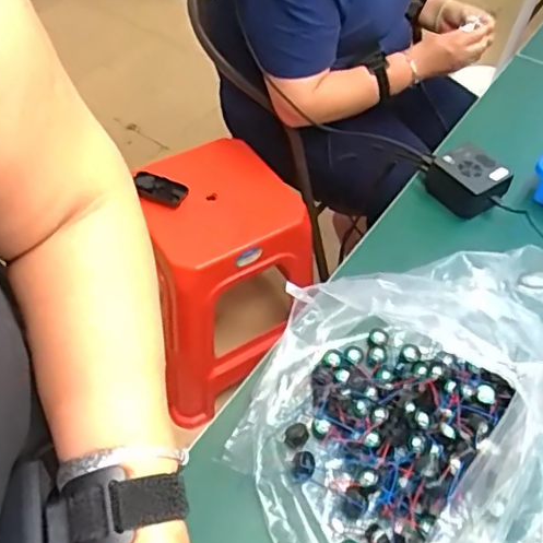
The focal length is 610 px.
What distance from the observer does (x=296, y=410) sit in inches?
23.69

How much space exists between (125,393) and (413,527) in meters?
0.335

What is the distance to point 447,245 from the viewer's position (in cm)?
82.1

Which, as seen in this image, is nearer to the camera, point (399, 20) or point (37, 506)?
point (37, 506)

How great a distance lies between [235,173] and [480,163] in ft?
1.815

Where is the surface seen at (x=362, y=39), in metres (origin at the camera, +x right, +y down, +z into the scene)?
(0.171, -0.440, 1.148)

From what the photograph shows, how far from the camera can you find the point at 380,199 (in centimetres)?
120.4

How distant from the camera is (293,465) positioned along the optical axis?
0.568 meters

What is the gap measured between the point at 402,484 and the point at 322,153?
2.765 ft

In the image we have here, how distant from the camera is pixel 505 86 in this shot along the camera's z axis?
3.831 feet

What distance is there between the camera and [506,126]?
1.239 meters

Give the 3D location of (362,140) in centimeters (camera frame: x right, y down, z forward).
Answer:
(13.7, -20.0, 92.6)

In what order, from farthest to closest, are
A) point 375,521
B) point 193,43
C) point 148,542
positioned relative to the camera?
point 193,43
point 375,521
point 148,542

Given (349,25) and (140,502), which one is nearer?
(140,502)

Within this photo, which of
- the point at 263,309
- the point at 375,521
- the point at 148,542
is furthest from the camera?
the point at 263,309

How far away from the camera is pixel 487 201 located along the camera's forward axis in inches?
31.13

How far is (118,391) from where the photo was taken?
0.961 feet

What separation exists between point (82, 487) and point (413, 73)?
1.014 m

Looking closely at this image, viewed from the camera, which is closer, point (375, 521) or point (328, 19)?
point (375, 521)

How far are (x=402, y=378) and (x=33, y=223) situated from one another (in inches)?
16.38

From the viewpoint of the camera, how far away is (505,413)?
1.774 ft

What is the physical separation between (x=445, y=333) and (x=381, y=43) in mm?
829

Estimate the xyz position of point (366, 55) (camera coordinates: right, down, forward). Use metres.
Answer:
(0.180, -0.413, 1.155)
